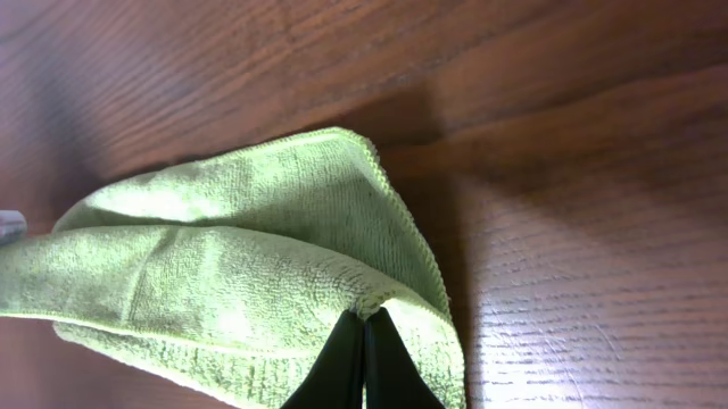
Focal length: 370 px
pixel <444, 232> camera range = 14.3 centimetres
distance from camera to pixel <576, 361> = 12.5 centimetres
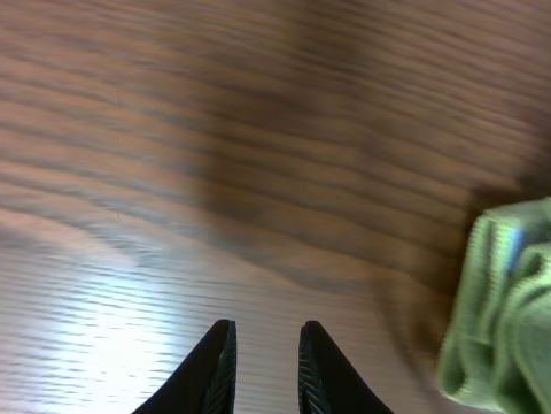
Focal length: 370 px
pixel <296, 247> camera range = 17.7 centimetres
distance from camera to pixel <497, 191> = 19.3 centimetres
